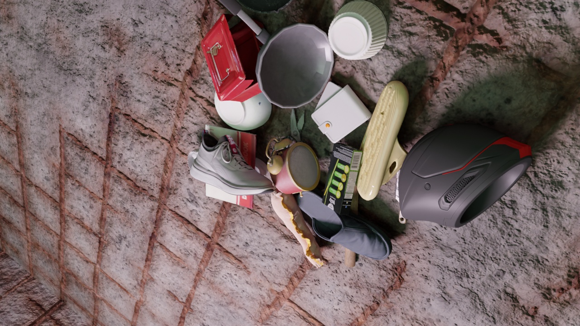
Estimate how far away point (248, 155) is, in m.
1.099
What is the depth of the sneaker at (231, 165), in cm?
102.7
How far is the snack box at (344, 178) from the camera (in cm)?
94.7
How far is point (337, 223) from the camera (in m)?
0.977
